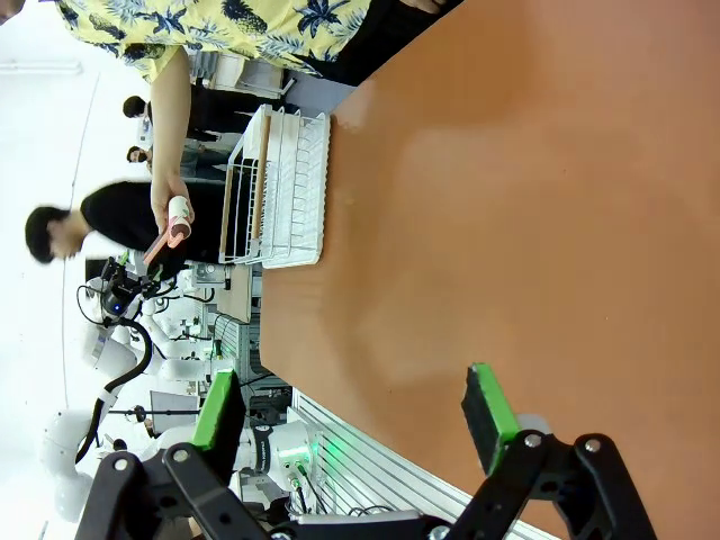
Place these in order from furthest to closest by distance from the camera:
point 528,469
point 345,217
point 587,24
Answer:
point 345,217 > point 587,24 > point 528,469

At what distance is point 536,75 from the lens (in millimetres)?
364

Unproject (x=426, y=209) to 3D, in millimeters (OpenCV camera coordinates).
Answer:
(88, -91, 535)

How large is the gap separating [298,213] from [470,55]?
0.497 m

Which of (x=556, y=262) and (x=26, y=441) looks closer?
(x=556, y=262)

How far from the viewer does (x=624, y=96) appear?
0.270 meters

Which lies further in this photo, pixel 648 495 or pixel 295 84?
pixel 295 84

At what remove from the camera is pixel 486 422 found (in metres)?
0.120

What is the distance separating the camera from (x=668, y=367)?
23.0 cm

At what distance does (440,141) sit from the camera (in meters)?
0.515

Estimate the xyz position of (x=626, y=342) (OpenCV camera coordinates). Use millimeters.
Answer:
(206, 50, 267)

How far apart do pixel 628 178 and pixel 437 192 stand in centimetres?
27.1

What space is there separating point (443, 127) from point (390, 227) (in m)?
0.175

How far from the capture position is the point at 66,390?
2.643 m

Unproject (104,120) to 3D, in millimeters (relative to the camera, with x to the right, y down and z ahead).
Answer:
(-2224, -1360, 2853)

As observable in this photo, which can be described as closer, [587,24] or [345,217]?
[587,24]

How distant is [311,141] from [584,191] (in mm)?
587

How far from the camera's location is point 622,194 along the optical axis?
278 mm

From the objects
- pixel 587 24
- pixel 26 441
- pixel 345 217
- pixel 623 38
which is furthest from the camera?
pixel 26 441

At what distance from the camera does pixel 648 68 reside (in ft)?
0.802

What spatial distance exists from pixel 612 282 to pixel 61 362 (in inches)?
141.71

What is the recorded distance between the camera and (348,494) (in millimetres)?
796

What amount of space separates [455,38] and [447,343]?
41.5 centimetres
